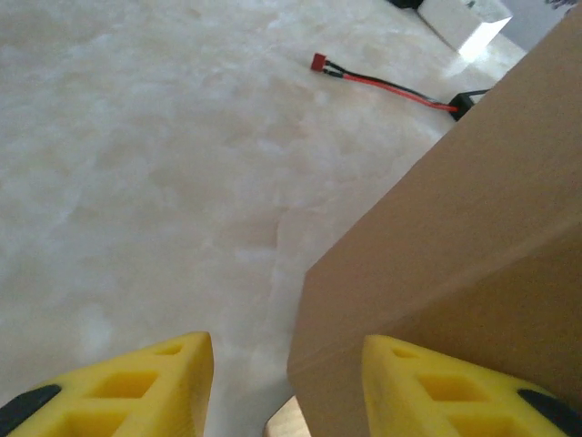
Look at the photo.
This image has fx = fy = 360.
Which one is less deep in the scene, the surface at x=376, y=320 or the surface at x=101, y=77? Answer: the surface at x=376, y=320
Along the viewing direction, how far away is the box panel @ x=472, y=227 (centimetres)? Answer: 8 cm
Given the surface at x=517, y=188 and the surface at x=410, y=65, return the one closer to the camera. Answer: the surface at x=517, y=188
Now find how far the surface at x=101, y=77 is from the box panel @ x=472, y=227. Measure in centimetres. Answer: 25 cm
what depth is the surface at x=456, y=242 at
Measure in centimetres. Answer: 8 cm
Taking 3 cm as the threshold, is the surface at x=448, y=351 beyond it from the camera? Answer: yes
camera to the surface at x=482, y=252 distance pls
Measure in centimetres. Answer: 7 cm
